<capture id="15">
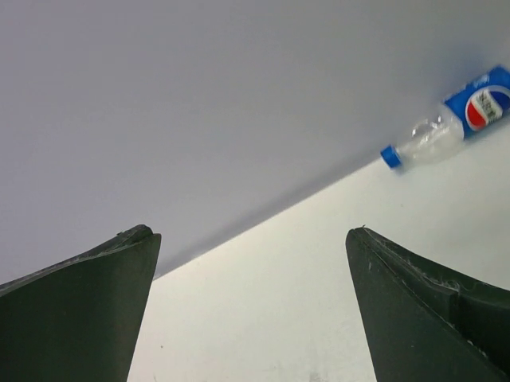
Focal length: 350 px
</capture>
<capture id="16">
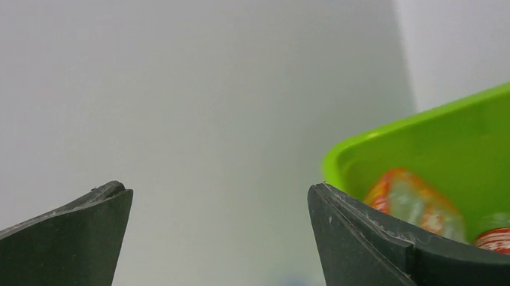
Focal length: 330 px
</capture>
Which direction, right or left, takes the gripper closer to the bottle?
right
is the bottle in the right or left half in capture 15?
right
